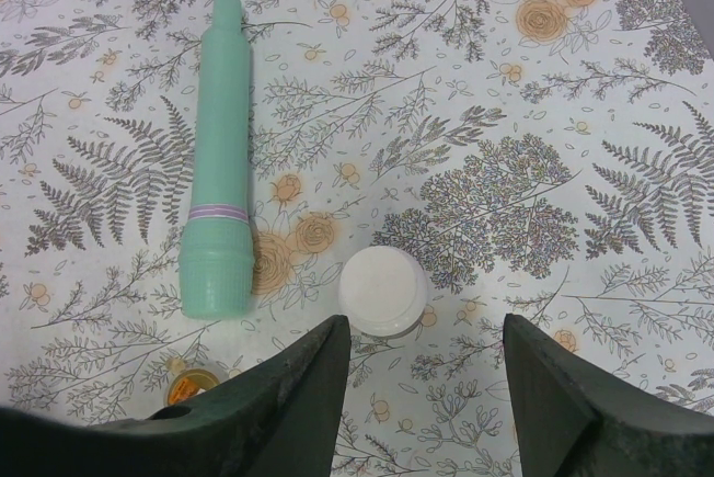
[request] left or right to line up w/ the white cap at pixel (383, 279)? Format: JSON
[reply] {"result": "left"}
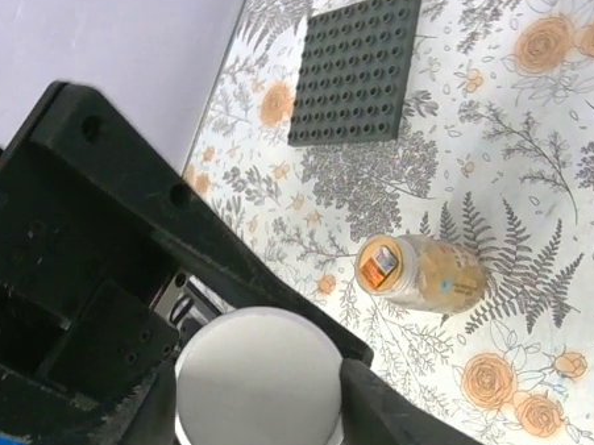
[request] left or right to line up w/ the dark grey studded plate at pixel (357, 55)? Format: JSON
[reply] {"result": "right"}
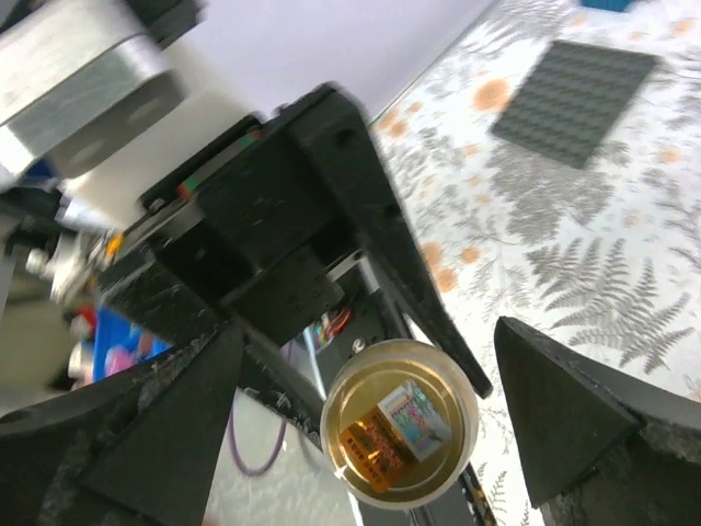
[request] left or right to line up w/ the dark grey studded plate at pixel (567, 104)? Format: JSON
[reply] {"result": "right"}
